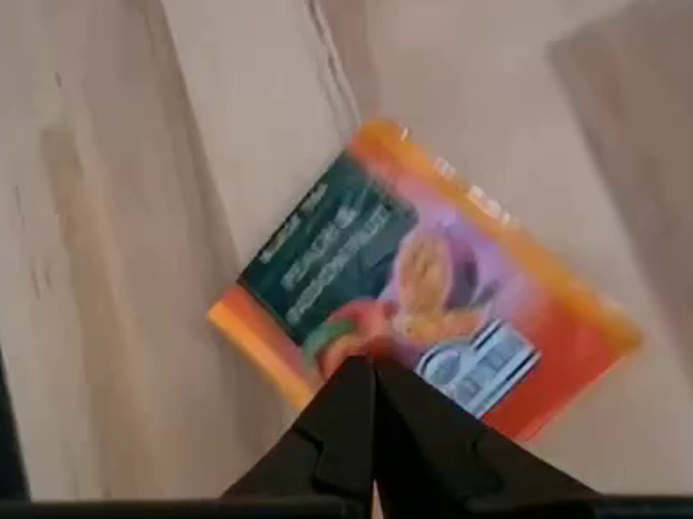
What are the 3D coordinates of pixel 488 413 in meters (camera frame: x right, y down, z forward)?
(0.030, 0.033, 0.121)

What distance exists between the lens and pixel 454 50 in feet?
0.447

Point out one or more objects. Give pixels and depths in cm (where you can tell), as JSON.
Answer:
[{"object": "orange-red tea sachet", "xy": [429, 296], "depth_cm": 12.9}, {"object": "orange sachet", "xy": [332, 353]}]

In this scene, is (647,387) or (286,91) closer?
(647,387)

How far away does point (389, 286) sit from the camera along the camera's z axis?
0.132 meters

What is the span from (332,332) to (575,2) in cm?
9.1

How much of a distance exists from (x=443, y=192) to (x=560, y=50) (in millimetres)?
39

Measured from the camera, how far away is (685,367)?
0.375 feet

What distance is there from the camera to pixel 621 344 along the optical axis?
0.116 metres

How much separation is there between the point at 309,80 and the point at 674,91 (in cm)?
8.3

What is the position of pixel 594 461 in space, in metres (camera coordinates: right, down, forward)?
(0.051, 0.042, 0.118)

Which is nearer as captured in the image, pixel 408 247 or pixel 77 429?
pixel 408 247

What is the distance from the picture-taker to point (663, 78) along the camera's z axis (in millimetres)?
120

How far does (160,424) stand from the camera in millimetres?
157

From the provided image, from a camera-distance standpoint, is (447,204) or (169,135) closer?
(447,204)

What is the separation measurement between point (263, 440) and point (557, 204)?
0.091 m

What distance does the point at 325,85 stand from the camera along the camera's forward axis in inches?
5.81

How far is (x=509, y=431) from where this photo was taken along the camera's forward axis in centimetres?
12.0
